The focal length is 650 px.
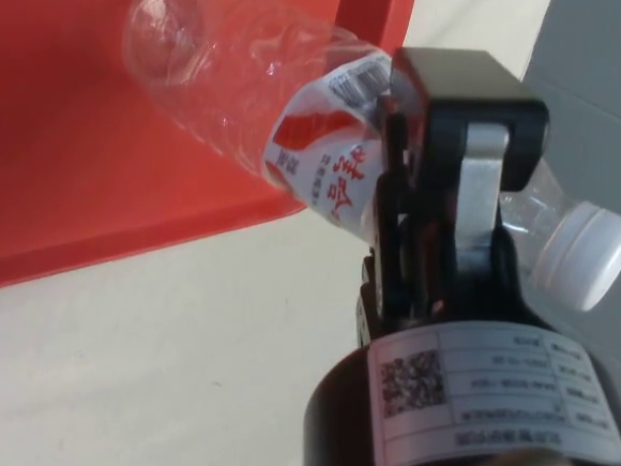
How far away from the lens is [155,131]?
1.177 ft

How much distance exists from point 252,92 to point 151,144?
0.433 ft

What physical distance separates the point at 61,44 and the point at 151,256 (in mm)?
150

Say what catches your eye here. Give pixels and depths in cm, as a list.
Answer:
- red tray (73, 165): 33.9 cm
- bottle (231, 90): 25.6 cm

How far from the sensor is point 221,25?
265 millimetres

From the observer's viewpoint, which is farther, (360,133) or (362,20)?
(362,20)

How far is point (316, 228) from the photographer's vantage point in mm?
508

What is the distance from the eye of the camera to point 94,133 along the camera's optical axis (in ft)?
1.104

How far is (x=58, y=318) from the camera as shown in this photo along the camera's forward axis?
38.9 centimetres

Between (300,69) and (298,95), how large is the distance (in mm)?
11

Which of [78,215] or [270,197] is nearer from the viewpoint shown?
[78,215]

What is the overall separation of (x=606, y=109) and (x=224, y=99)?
0.886 meters

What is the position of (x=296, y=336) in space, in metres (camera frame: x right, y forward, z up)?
(-0.013, 0.578, -0.093)

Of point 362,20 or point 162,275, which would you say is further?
point 162,275

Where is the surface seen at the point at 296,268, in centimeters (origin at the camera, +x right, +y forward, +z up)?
(-1.2, 51.9, -2.8)

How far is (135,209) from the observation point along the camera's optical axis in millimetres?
379

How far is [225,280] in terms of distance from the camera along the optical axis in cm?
47.0

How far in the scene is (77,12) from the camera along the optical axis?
0.298 metres
